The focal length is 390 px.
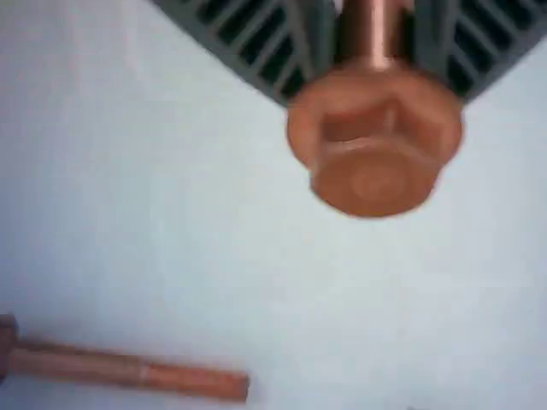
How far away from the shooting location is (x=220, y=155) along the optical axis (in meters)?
0.236

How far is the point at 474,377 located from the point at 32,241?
1.017ft

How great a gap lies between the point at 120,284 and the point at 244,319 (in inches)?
3.36

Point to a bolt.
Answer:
(375, 141)

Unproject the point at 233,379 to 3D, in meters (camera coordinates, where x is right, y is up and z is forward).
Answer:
(-0.021, -0.124, 0.269)

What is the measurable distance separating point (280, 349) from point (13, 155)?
211 millimetres

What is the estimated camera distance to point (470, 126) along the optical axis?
0.229 m

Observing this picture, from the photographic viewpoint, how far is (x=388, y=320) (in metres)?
0.260

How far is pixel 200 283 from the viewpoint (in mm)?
256

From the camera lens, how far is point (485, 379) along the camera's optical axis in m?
0.269

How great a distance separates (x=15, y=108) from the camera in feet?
0.758

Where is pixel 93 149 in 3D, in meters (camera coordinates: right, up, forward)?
(-0.103, 0.030, 0.237)

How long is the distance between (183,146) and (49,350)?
6.69 inches

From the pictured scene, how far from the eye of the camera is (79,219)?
247mm

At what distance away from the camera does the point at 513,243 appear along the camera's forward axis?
0.246 metres
